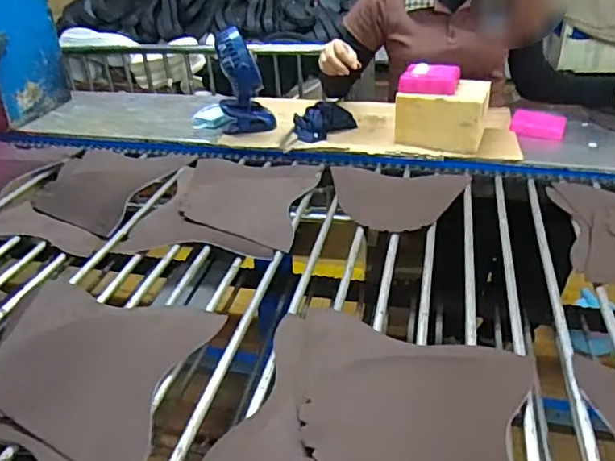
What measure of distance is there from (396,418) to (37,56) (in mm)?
1256

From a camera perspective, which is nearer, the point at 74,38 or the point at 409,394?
the point at 409,394

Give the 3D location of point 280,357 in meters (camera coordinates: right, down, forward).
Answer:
(-0.033, 0.153, 0.686)

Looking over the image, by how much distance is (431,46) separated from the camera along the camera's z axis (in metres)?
1.308

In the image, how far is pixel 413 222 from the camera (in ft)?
3.157

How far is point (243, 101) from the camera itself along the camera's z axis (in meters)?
1.237

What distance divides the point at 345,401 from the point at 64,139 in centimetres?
101.1

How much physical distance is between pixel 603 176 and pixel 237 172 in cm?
69.8

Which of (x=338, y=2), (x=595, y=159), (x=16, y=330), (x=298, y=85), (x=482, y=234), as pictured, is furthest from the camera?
(x=338, y=2)

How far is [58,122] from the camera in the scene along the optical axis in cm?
136.7

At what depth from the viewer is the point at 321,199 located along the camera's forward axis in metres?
1.032

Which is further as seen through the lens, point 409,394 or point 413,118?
point 413,118

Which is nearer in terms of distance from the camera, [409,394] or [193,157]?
[409,394]

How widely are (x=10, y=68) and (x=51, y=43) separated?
0.551 feet

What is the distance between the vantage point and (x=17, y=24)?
129.5cm

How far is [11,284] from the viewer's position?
848 mm

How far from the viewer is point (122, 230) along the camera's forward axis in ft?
3.162

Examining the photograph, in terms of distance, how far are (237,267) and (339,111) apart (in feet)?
1.772

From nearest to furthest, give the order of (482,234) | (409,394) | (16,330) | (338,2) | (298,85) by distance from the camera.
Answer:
(409,394) < (16,330) < (482,234) < (298,85) < (338,2)

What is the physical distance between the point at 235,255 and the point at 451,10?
80.5 cm

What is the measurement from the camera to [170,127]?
1.365 m

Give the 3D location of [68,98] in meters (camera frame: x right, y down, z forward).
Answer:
(-0.643, -0.354, 1.509)

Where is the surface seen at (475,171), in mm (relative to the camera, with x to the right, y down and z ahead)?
(331, -117, 1135)
